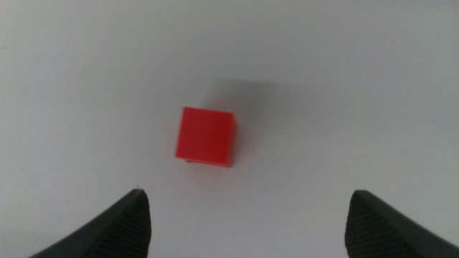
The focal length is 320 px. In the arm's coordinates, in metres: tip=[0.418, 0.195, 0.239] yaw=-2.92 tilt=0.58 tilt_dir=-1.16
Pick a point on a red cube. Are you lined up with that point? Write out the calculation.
Red cube: at (206, 136)
Going straight down, the gripper lands at: (261, 205)
Error right in the picture ≈ -0.046 m
Error up in the picture ≈ 0.060 m
Picture right, in the arm's axes = (cos(yaw), sin(yaw)) = (cos(-2.92), sin(-2.92)) = (-0.976, -0.220)
Picture up, in the arm's axes = (-sin(yaw), cos(yaw)) = (0.220, -0.976)
Move = error right * picture right + error up * picture up = -0.046 * (-0.976, -0.220) + 0.060 * (0.220, -0.976) = (0.058, -0.048) m
Target = tip + move = (0.418, 0.195) + (0.058, -0.048) = (0.476, 0.147) m
Length of the move = sqrt(0.058^2 + (-0.048)^2) = 0.075 m
Lined up (within 0.02 m)? 0.075 >= 0.02, so no
